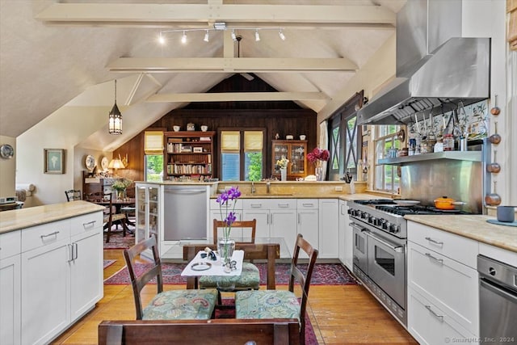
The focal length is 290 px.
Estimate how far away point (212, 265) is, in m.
1.630
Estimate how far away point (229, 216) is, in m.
1.744
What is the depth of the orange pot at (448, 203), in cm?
237.1
